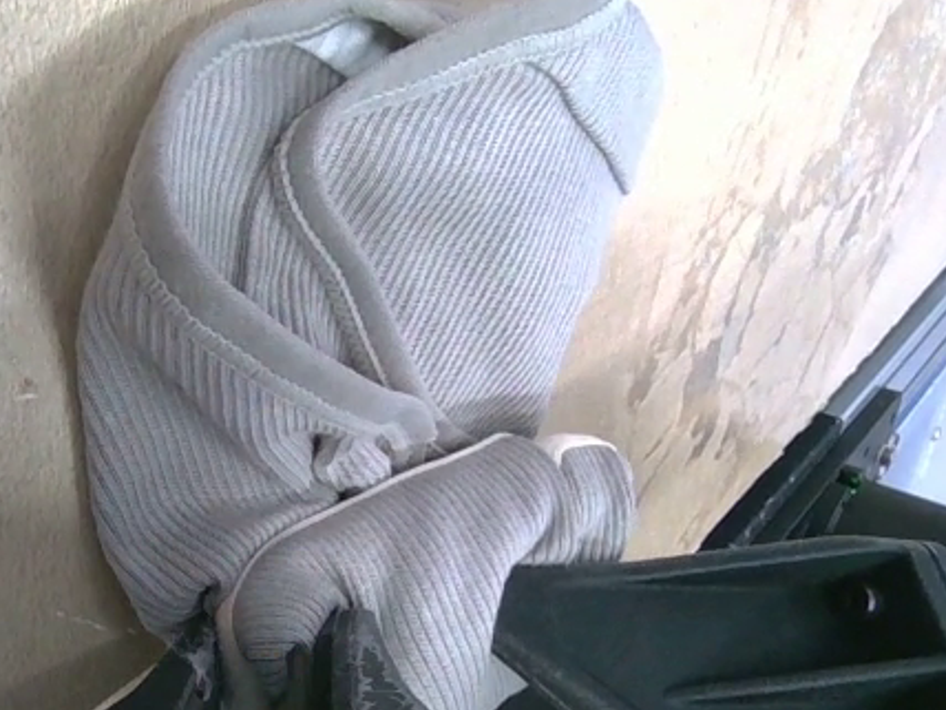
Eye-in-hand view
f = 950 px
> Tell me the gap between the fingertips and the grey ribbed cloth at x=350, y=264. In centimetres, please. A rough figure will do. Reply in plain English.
Straight-line range from the fingertips to the grey ribbed cloth at x=350, y=264: 6 cm.
